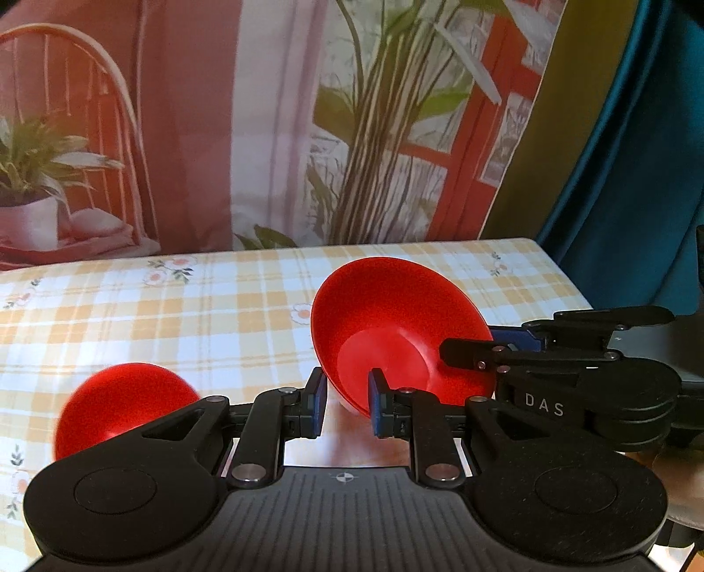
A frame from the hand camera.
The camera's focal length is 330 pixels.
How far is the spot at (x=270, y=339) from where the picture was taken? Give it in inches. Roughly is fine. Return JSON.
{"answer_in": 11}

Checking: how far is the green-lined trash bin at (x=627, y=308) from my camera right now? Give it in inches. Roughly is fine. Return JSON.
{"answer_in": null}

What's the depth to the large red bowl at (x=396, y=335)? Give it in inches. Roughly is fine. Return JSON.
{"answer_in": 9}

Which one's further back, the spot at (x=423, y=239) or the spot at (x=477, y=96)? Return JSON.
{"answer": "spot at (x=423, y=239)"}

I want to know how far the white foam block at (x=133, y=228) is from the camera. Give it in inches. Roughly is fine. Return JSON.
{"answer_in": null}

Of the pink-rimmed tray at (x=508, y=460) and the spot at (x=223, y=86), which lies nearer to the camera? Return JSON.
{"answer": null}

